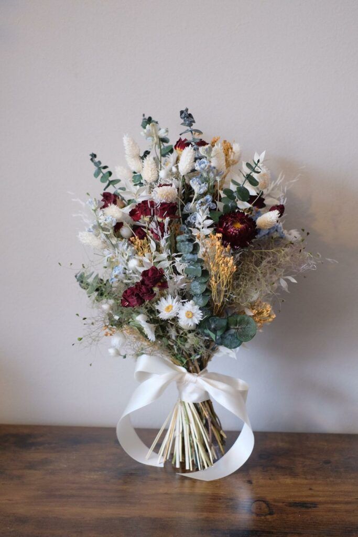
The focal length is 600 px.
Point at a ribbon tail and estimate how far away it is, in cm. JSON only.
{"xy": [241, 441], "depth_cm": 73.7}
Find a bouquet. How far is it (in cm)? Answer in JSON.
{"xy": [188, 277], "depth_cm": 65.8}
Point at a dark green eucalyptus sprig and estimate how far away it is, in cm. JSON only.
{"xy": [194, 267], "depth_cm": 64.5}
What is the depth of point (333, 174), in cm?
79.7
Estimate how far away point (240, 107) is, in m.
0.79
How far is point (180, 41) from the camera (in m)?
0.78
